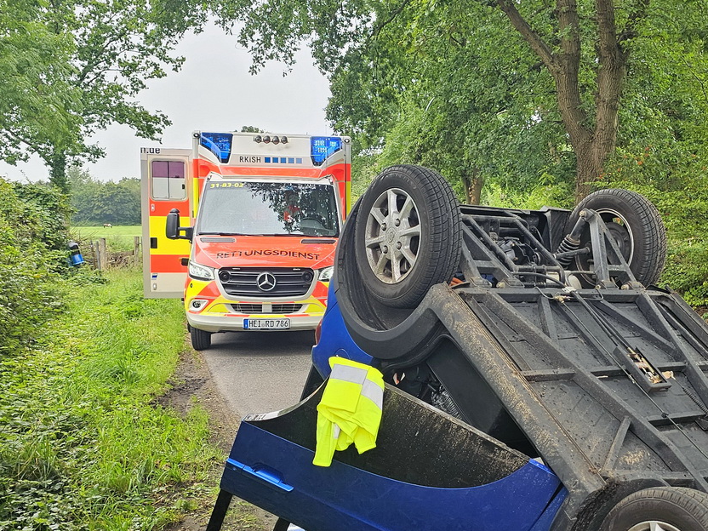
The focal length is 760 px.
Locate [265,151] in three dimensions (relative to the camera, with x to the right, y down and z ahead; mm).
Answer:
(-1284, -1695, 11960)

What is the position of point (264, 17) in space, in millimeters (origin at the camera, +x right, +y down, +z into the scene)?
(-1996, -5693, 18668)

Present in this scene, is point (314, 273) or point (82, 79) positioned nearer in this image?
point (314, 273)

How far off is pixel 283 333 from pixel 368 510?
10.3 meters

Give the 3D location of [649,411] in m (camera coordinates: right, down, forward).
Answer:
(1.13, 0.56, 2.78)

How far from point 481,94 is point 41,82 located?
14.8 m

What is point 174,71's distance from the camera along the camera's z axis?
1279 inches

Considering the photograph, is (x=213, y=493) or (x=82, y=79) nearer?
(x=213, y=493)

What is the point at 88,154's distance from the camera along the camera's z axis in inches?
1272

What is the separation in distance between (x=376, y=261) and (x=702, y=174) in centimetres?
1200

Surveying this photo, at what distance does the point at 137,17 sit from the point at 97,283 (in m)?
6.84

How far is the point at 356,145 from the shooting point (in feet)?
75.5

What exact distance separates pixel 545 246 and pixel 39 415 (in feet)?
14.4

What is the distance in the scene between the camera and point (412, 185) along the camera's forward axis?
11.1 ft

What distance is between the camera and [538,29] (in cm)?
1641

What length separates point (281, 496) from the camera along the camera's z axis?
328cm

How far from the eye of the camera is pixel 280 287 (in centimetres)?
1108

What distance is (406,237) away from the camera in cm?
343

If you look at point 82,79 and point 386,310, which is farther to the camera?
point 82,79

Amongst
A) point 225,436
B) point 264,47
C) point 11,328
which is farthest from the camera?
point 264,47

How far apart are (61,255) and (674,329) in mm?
17413

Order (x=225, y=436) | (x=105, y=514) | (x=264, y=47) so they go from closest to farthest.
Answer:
1. (x=105, y=514)
2. (x=225, y=436)
3. (x=264, y=47)

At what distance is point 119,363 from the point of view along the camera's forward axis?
878 cm
